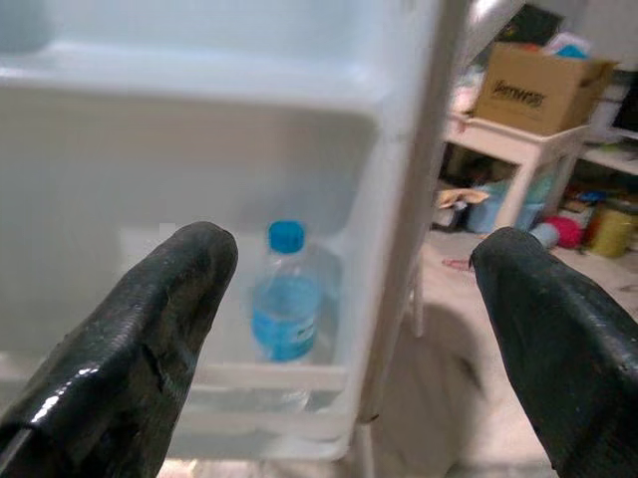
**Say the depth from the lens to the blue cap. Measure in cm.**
~29.9 centimetres

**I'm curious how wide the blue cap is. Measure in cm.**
~2.7 centimetres

